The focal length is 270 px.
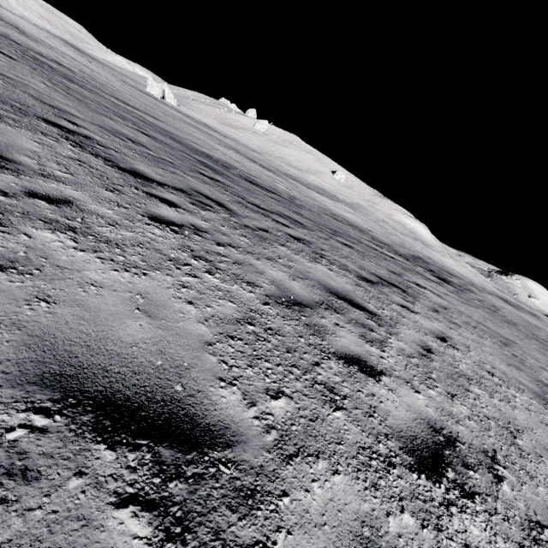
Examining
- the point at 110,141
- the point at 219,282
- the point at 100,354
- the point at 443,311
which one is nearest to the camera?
the point at 100,354

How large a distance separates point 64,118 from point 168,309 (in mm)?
7116

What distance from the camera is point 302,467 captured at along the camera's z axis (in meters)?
1.69

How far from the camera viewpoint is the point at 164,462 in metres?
1.35

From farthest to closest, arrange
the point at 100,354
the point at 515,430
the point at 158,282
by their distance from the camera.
the point at 515,430 > the point at 158,282 > the point at 100,354

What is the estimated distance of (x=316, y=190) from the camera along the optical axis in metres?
41.3

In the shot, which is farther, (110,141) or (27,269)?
(110,141)

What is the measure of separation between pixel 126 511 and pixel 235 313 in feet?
5.90

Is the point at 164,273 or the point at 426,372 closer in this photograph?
the point at 164,273

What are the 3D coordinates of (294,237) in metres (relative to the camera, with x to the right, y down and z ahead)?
(0.57, -1.00, 7.49)

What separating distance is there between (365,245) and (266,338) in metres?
12.7

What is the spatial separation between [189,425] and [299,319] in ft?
6.59

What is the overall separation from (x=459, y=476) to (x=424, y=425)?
1.49 ft

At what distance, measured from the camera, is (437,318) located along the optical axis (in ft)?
24.1

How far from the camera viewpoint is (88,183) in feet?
12.8

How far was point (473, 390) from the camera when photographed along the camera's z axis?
4.16m

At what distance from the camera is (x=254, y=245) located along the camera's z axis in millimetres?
5141

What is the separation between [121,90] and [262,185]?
892 inches

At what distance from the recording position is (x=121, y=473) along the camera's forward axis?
4.03 feet

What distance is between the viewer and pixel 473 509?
2068 millimetres

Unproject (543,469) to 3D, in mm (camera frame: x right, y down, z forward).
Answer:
(3035, 2205, 3088)

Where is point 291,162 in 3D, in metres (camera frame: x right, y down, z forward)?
(3.96, -25.22, 61.84)

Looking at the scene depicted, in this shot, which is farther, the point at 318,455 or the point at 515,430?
the point at 515,430
